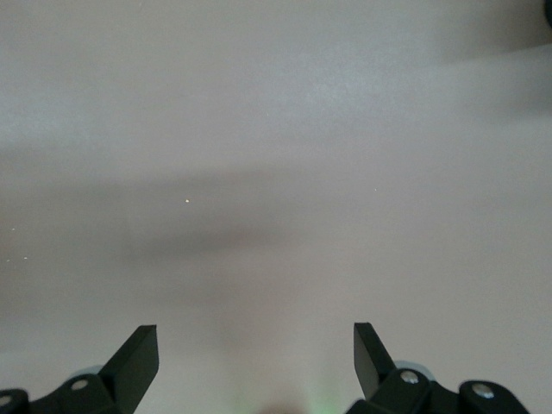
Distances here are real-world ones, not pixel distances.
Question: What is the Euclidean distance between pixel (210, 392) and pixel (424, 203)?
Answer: Close to 53.2 centimetres.

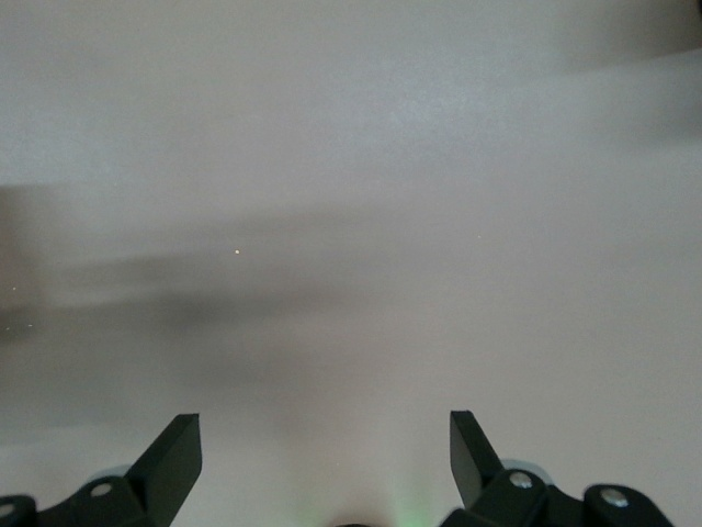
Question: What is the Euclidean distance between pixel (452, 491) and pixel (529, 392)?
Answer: Close to 19.4 centimetres.

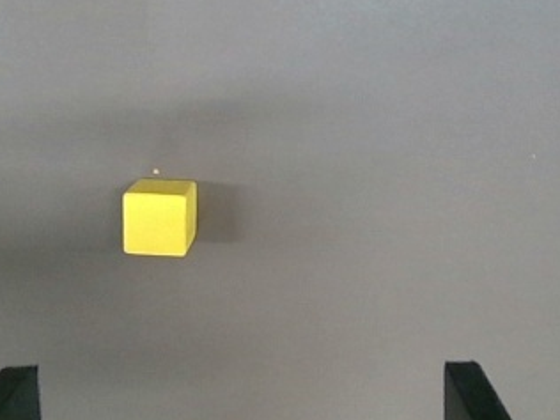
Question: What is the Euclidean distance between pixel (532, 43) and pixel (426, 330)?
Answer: Close to 25.5 centimetres.

